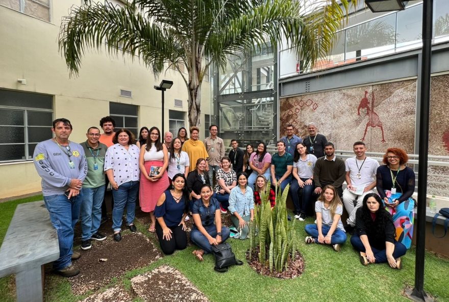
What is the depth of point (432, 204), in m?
3.365
